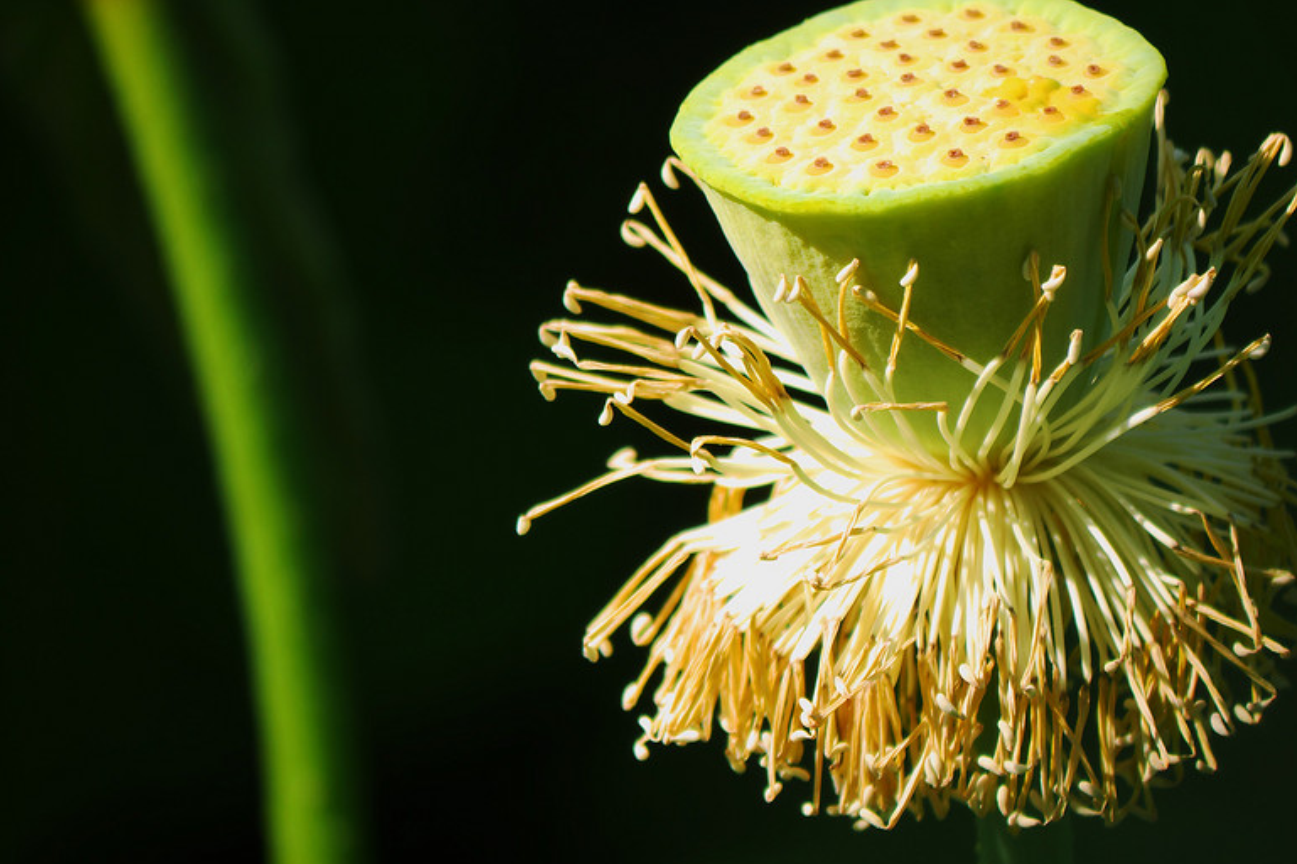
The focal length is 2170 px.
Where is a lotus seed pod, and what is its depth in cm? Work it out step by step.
Pixel: (930, 169)
Edges: (714, 210), (1151, 125)
Size in the image = sqrt((1151 - 714)^2 + (210 - 125)^2) = 445 px
Actual size: about 3.5 cm
Depth = focal length * actual size / size in the image = 2170 * 3.5 / 445 = 17.1 cm
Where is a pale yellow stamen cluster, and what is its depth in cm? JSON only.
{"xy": [970, 532], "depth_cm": 18.4}
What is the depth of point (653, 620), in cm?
19.9
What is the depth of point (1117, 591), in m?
0.180
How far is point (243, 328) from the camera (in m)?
0.249
